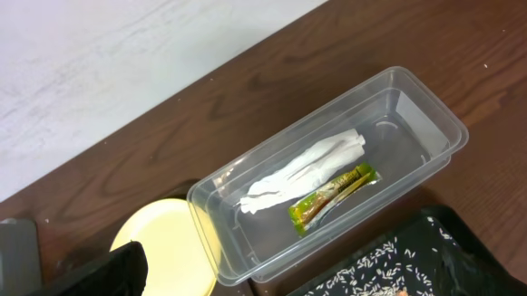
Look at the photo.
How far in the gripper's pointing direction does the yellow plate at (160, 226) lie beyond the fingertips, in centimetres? 31 centimetres.
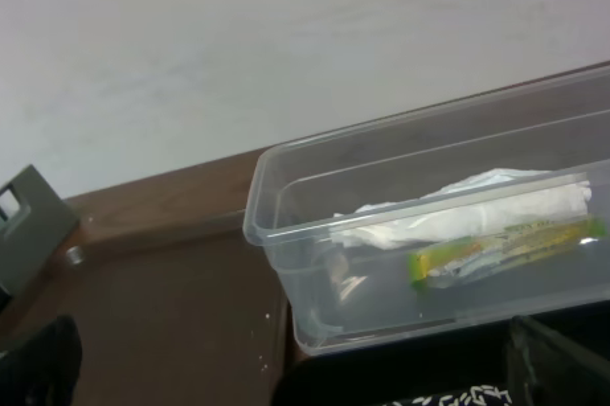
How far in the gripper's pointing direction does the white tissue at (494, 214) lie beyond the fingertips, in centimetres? 21 centimetres.
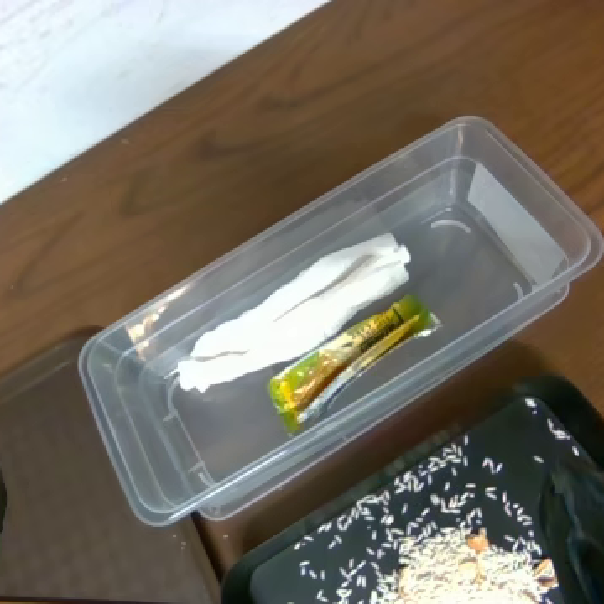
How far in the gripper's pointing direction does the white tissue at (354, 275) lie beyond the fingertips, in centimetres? 31 centimetres.
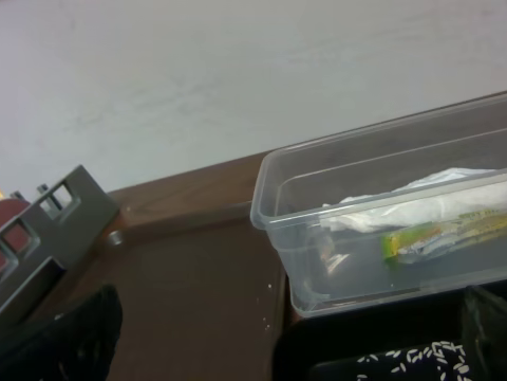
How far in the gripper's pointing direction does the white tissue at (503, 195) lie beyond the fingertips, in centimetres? 22 centimetres.
